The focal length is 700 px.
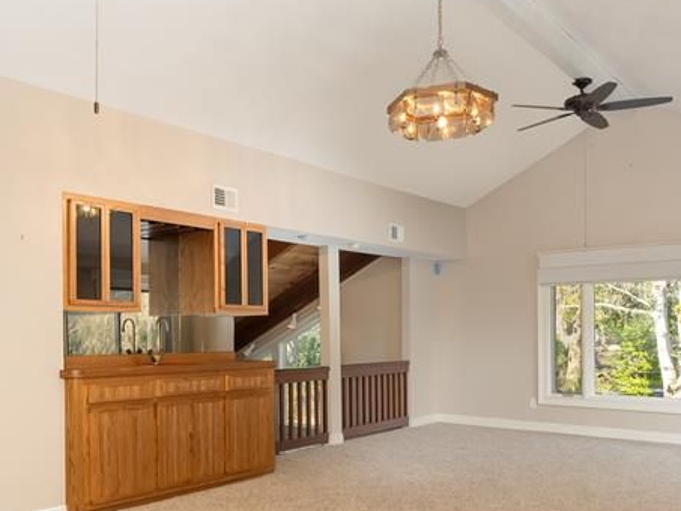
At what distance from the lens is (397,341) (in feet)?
29.6

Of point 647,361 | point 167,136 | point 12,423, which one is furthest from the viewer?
point 647,361

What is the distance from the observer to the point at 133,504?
178 inches

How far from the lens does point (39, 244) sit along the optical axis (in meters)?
4.19

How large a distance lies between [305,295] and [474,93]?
574 centimetres

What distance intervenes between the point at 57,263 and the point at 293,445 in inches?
138

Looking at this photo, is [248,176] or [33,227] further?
[248,176]

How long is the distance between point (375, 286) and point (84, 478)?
223 inches

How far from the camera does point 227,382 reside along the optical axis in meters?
5.36

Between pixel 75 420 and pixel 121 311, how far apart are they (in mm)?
891

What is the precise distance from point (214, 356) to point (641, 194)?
5.07 meters

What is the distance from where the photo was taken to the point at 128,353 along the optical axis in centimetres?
499

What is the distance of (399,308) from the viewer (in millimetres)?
9078

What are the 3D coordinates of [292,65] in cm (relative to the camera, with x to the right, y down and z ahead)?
(-40, -138, 529)

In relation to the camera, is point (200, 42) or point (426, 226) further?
point (426, 226)

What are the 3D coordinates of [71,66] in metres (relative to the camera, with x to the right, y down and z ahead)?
(-1.69, -1.16, 4.25)

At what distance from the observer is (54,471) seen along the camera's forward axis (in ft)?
13.4

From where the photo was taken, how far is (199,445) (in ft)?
16.6

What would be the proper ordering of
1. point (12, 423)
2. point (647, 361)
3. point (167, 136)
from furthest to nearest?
point (647, 361), point (167, 136), point (12, 423)

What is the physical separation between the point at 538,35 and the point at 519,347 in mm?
4329

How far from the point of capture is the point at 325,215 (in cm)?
679

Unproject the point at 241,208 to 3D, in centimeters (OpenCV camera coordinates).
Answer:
(-85, -38, 576)

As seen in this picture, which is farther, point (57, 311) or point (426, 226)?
point (426, 226)
